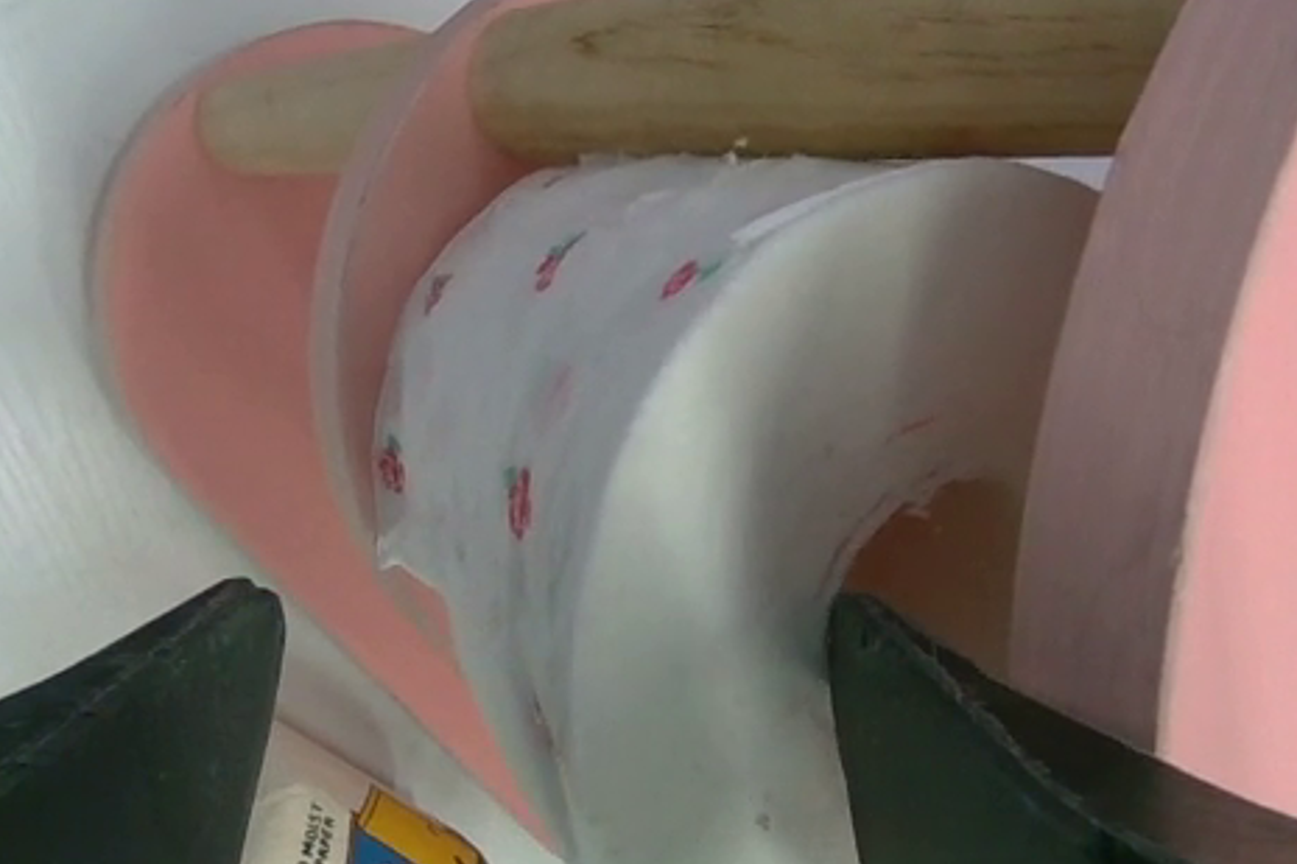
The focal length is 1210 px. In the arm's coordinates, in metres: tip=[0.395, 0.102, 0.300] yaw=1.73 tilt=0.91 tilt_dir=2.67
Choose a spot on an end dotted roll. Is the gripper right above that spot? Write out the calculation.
End dotted roll: pixel (725, 487)
Going straight down, the gripper lands at: (547, 608)
Error right in the picture ≈ 0.014 m
Error up in the picture ≈ 0.016 m
Picture right, in the arm's axes = (cos(yaw), sin(yaw)) = (cos(1.73), sin(1.73)) = (-0.159, 0.987)
Picture up, in the arm's axes = (-sin(yaw), cos(yaw)) = (-0.987, -0.159)
Move = error right · picture right + error up · picture up = 0.014 · (-0.159, 0.987) + 0.016 · (-0.987, -0.159) = (-0.018, 0.011) m
New position = tip + move = (0.395, 0.102) + (-0.018, 0.011) = (0.377, 0.113) m
Distance to move = √((-0.018)² + 0.011²) = 0.021 m
Lined up (within 0.02 m)? 0.021 ≥ 0.02, so no
